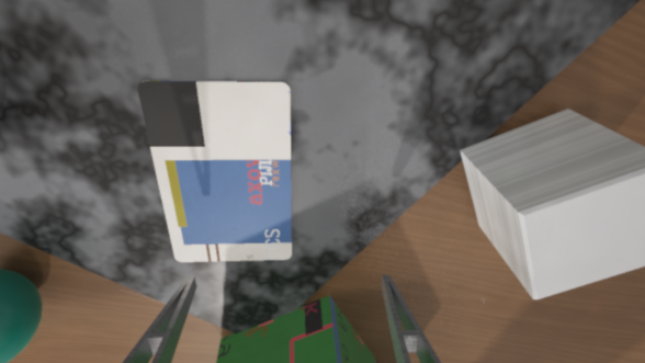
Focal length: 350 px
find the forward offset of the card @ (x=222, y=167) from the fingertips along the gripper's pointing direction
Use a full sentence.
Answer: The remaining forward travel before the fingers are even with the card @ (x=222, y=167) is 2.4 centimeters.
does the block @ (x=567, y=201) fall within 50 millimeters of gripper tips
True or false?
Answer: false
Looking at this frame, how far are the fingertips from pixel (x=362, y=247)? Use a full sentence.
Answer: The straight-line distance between the gripper tips and pixel (x=362, y=247) is 4.4 centimeters.
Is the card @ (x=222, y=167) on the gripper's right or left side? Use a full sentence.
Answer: From the hand's current position, the card @ (x=222, y=167) is to the left.
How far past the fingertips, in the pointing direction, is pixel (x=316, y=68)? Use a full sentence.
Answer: In the gripper's forward direction, the gap from the tips to pixel (x=316, y=68) measures 2.6 centimeters.
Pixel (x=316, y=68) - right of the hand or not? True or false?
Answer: true
